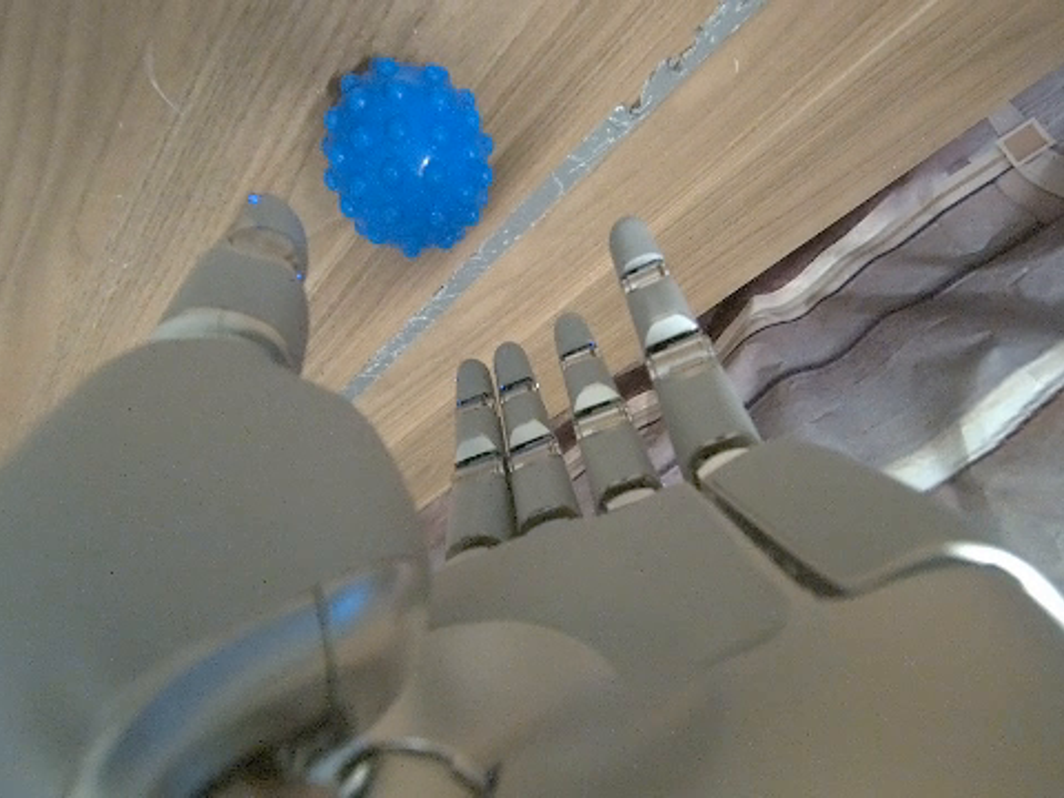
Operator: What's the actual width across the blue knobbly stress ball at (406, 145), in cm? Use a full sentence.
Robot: The real-world width of the blue knobbly stress ball at (406, 145) is close to 5.4 centimeters.
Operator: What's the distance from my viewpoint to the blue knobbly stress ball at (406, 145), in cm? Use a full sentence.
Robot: From where the picture was taken, the blue knobbly stress ball at (406, 145) is about 16.3 centimeters away.
